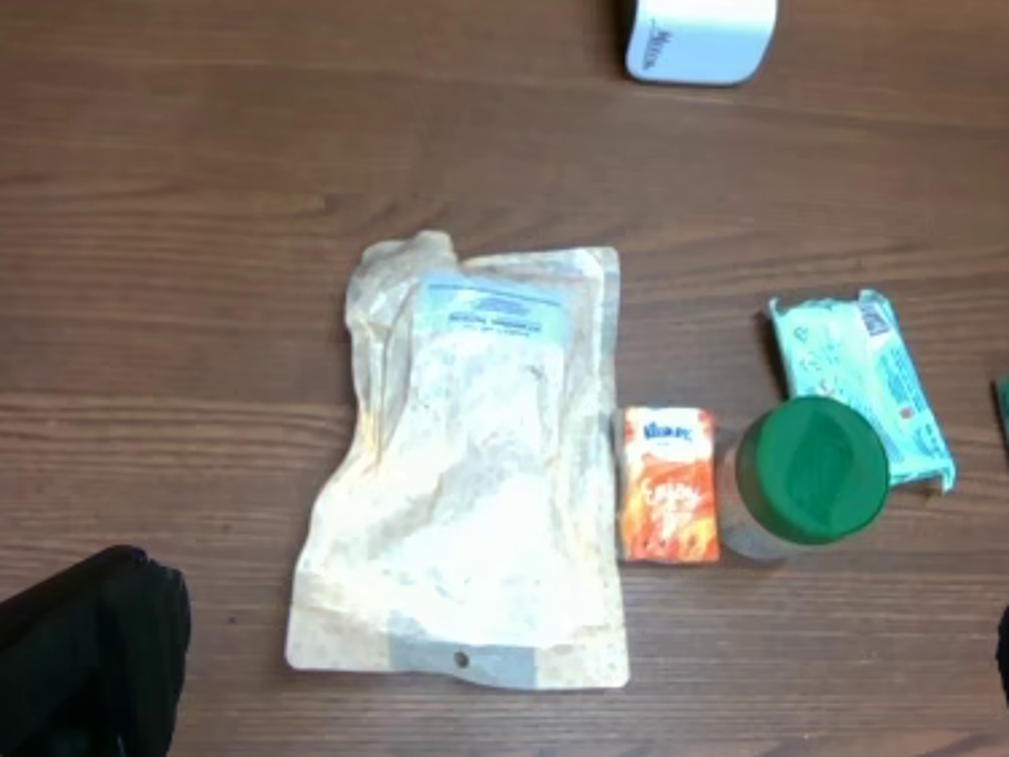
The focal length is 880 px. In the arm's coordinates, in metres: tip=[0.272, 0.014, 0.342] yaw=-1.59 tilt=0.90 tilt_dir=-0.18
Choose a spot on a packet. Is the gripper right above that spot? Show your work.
Packet: at (669, 527)
Spot straight below the gripper: (432, 667)
Gap right in the picture ≈ 0.110 m
Gap up in the picture ≈ 0.065 m
Picture right, in the arm's axes = (cos(yaw), sin(yaw)) = (cos(-1.59), sin(-1.59)) = (-0.019, -1.000)
Picture up, in the arm's axes = (-sin(yaw), cos(yaw)) = (1.000, -0.019)
Move = gap right × picture right + gap up × picture up = 0.110 × (-0.019, -1.000) + 0.065 × (1.000, -0.019) = (0.063, -0.111) m
Target = tip + move = (0.272, 0.014) + (0.063, -0.111) = (0.335, -0.097) m
Distance to move = √(0.063² + (-0.111)²) = 0.128 m
Lined up (within 0.02 m)? 0.128 ≥ 0.02, so no
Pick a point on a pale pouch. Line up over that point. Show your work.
Pale pouch: at (460, 562)
Spot straight below the gripper: (432, 667)
Gap right in the picture ≈ 0.009 m
Gap up in the picture ≈ 0.046 m
Picture right, in the arm's axes = (cos(yaw), sin(yaw)) = (cos(-1.59), sin(-1.59)) = (-0.019, -1.000)
Picture up, in the arm's axes = (-sin(yaw), cos(yaw)) = (1.000, -0.019)
Move = gap right × picture right + gap up × picture up = 0.009 × (-0.019, -1.000) + 0.046 × (1.000, -0.019) = (0.046, -0.010) m
Target = tip + move = (0.272, 0.014) + (0.046, -0.010) = (0.318, 0.004) m
Distance to move = √(0.046² + (-0.010)²) = 0.047 m
Lined up already (within 0.02 m)? 0.047 ≥ 0.02, so no
